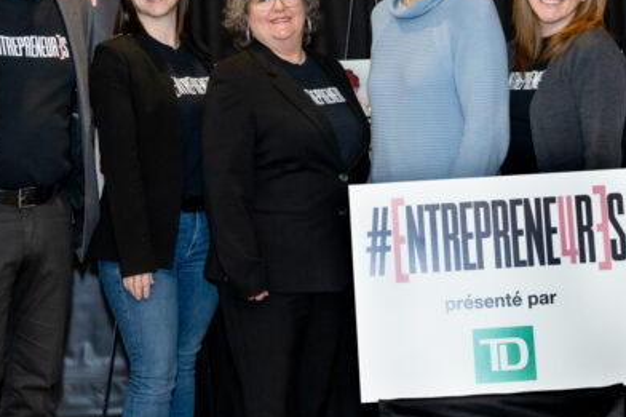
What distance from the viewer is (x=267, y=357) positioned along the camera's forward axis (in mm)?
2947

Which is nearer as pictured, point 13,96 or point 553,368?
point 553,368

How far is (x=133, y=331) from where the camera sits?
125 inches

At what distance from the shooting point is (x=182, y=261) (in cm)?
322

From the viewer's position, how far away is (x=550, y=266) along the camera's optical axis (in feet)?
8.24

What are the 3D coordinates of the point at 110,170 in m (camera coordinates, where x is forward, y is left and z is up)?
(3.03, 0.55, 0.11)

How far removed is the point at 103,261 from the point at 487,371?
3.99ft

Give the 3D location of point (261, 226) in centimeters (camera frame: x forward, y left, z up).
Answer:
(292, 14, -5)

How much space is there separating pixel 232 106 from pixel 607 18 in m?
1.80

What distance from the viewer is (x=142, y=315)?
10.3ft

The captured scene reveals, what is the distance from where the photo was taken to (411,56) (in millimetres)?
2821

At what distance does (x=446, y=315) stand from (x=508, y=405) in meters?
0.25

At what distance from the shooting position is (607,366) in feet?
8.27

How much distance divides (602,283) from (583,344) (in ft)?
0.49

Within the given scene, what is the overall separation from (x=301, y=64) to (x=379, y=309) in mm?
841

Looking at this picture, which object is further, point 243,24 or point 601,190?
point 243,24

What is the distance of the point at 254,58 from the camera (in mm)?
2957

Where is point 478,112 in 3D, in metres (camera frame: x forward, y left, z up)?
(2.72, -0.42, 0.24)

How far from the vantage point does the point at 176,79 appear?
318 centimetres

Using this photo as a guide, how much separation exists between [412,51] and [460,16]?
155mm

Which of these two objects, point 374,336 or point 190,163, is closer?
point 374,336
